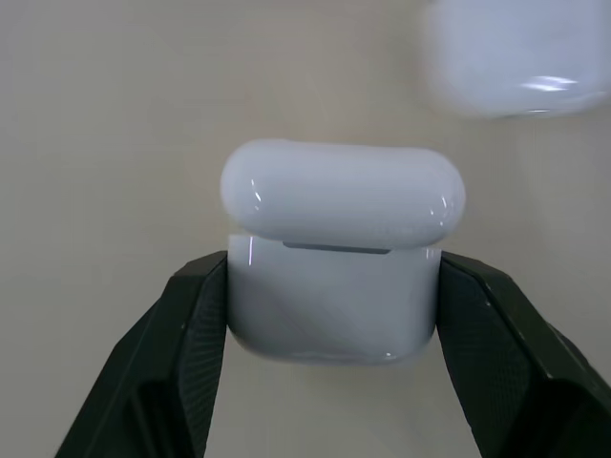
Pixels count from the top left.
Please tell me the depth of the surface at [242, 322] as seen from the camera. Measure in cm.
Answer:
I'd estimate 8.6 centimeters.
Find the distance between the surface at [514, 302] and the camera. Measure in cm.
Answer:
Around 6.8 centimeters.
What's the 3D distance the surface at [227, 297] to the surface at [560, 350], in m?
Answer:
Somewhere around 0.066 meters.
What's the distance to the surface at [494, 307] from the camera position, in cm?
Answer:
That's 6.7 centimeters.
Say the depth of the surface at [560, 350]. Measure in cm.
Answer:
About 6.0 centimeters from the camera.
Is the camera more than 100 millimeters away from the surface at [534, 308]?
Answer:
no
